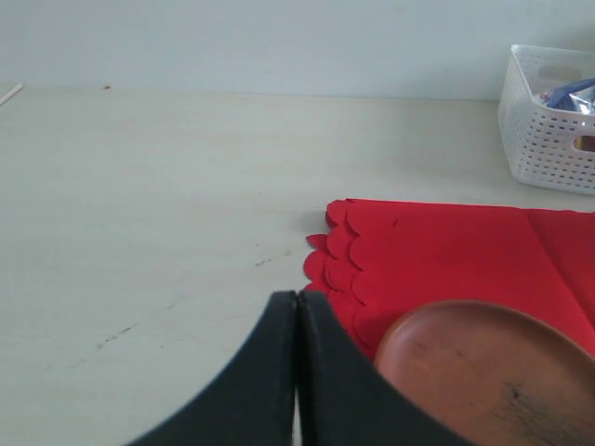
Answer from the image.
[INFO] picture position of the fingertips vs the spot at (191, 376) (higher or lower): higher
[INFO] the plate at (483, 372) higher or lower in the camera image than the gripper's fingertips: lower
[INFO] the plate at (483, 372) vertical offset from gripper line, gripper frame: 12.7 cm down
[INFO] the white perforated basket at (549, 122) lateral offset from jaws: 23.6 cm right
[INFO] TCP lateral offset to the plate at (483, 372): 11.5 cm right
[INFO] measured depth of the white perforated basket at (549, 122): 43.3 cm
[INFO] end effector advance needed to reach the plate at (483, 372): 13.0 cm
